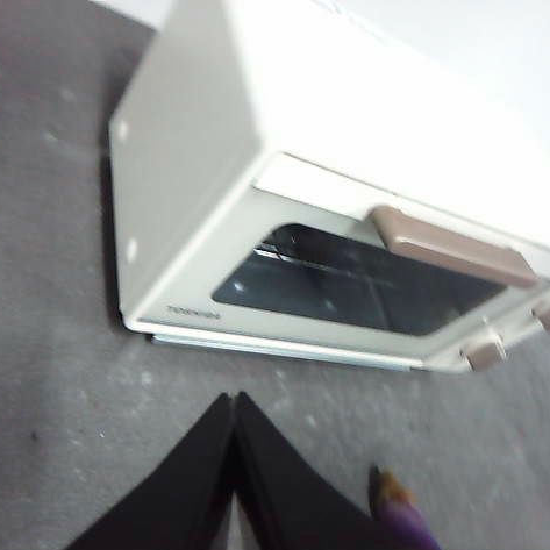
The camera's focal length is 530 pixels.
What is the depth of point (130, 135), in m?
0.405
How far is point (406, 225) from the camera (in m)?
0.283
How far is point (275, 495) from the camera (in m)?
0.076
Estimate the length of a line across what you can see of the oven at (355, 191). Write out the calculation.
Real span ≈ 26.4 cm
Edges: (335, 362), (374, 32)
Apparent span = sqrt((374 - 335)^2 + (362 - 32)^2) = 332 px
